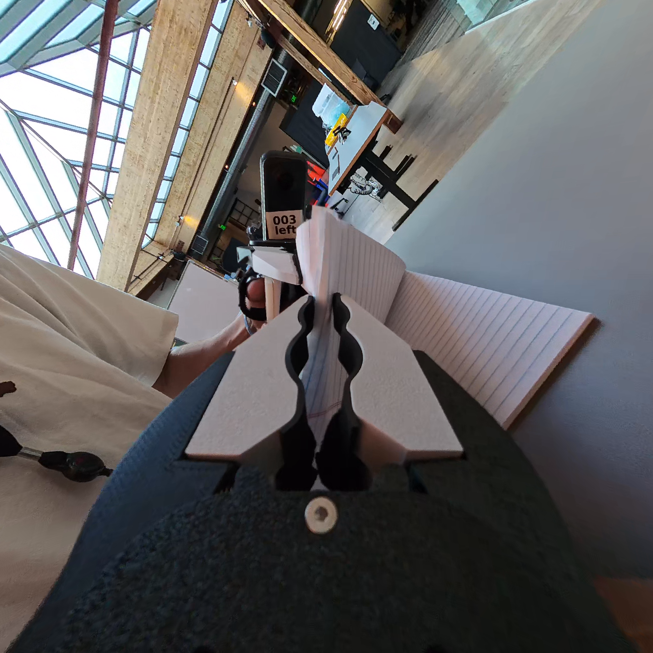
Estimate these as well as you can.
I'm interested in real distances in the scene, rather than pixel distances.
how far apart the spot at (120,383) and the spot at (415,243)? Around 39.0 cm, point to point.
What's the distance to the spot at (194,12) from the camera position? Estimated at 353.5 cm.
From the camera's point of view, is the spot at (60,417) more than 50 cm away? No
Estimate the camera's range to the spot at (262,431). Approximately 6.9 cm.
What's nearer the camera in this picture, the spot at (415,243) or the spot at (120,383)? Closer: the spot at (415,243)
